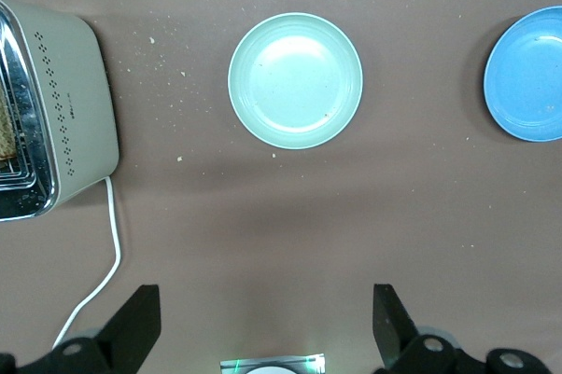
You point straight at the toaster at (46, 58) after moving 263 mm to the left and 149 mm up.
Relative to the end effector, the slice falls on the left.
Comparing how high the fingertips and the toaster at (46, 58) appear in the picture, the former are lower.
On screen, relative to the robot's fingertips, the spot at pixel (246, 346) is lower.
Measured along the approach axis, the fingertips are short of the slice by 231 mm.
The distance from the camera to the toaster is 400 mm.
